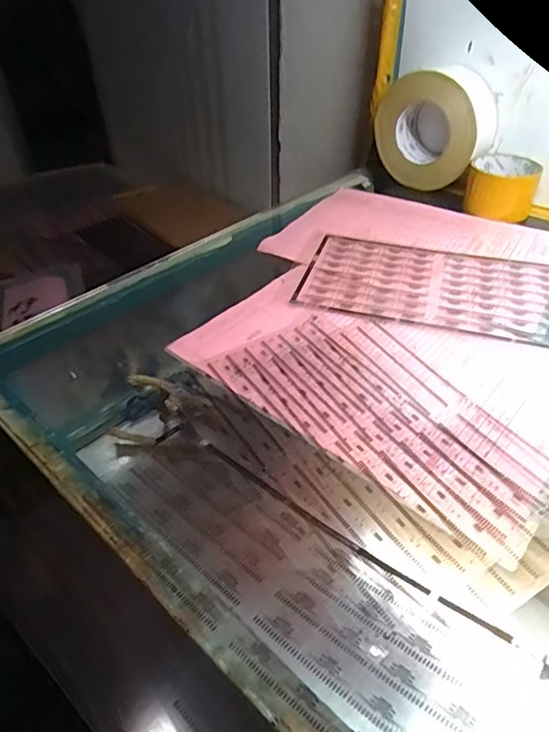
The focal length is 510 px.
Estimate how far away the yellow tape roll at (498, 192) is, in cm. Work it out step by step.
Edge pixels: (466, 179), (535, 196)
True span ≈ 8.7 cm
Span in pixels = √((535 − 466)² + (196 − 179)²) = 71 px
Distance from the camera = focal length × true span / span in pixels = 510 × 8.7 / 71 = 62.5 cm
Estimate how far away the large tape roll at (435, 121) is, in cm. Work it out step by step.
Edge pixels: (433, 68), (433, 191)
True span ≈ 15.9 cm
Span in pixels = 191 − 68 = 123 px
Distance from the camera = focal length × true span / span in pixels = 510 × 15.9 / 123 = 65.9 cm
